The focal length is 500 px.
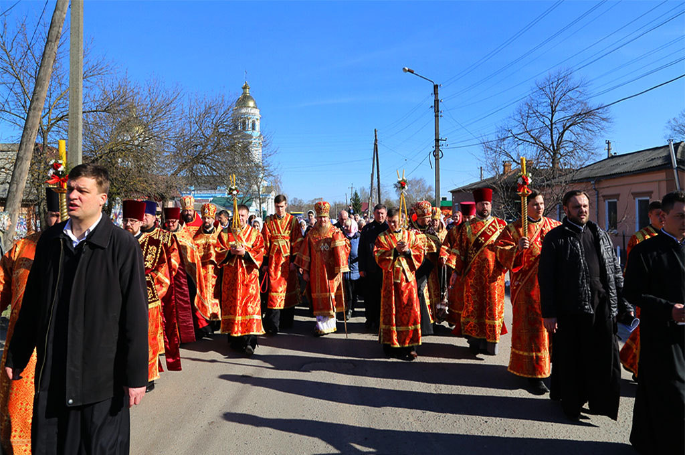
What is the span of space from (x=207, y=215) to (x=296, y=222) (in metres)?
1.46

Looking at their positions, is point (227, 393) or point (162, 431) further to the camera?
point (227, 393)

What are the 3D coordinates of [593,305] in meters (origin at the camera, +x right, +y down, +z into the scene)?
(2.24, 0.69, 4.43)

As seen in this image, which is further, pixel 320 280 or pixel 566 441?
pixel 320 280

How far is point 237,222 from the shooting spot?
740cm

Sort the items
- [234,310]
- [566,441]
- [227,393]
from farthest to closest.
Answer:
[234,310], [227,393], [566,441]

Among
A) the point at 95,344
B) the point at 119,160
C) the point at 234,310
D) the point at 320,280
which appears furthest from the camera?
the point at 119,160

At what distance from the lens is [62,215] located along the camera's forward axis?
367 centimetres

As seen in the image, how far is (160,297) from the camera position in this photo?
17.1 ft

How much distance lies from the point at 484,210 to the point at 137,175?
13526 mm

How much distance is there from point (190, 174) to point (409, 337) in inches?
758

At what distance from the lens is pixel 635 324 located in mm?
4555

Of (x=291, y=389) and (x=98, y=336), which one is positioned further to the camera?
(x=291, y=389)

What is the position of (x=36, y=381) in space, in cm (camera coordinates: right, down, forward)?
(-155, 78, 251)

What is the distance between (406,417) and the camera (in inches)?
182

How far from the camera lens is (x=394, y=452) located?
3889mm

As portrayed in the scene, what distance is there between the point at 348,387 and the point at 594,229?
9.86 ft

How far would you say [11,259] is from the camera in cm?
378

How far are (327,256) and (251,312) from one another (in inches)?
72.6

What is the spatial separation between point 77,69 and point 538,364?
22.7 ft

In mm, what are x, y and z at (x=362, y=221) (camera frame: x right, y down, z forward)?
(680, -189, 16578)

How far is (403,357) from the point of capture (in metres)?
6.64

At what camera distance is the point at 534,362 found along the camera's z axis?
5.24 meters
